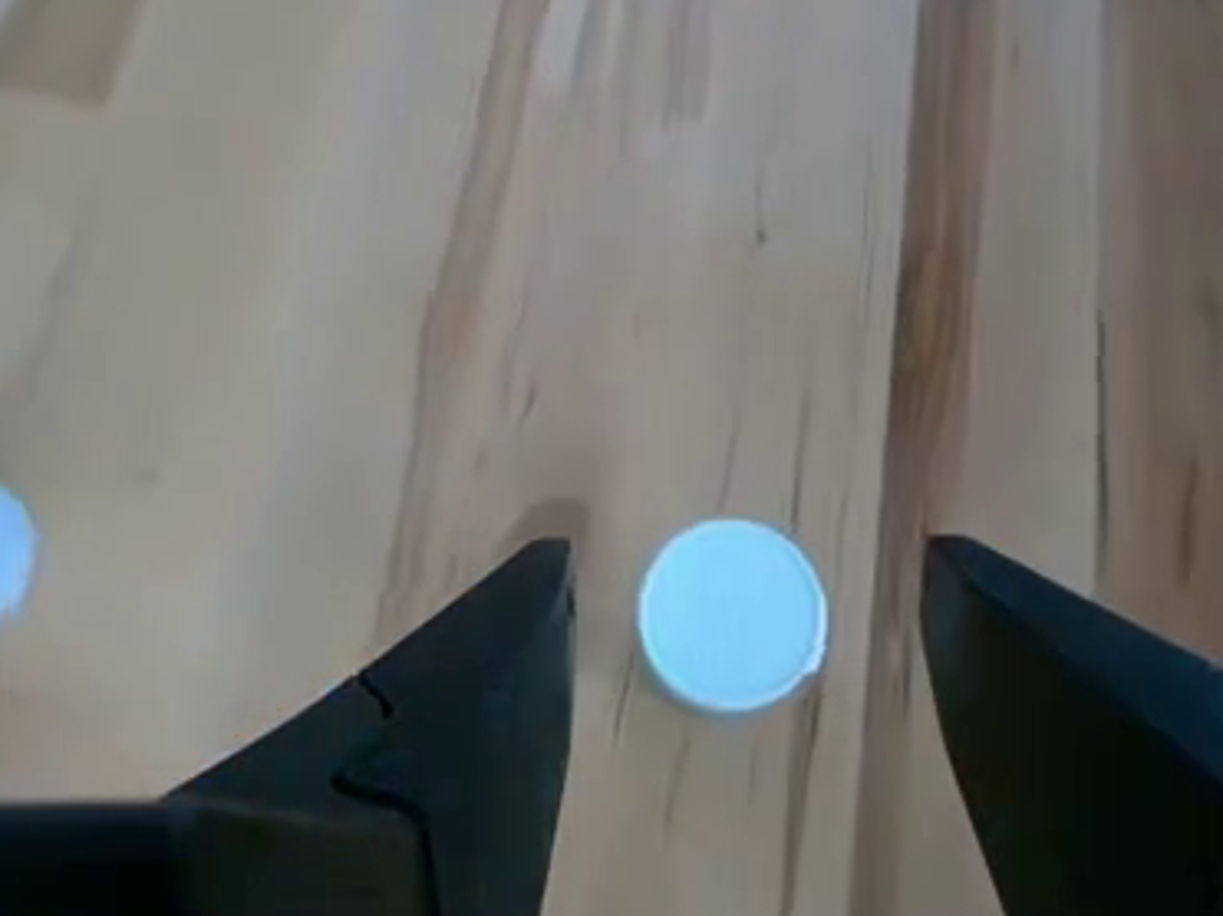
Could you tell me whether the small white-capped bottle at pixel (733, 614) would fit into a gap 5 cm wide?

Yep

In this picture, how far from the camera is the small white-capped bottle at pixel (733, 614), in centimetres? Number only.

14.7

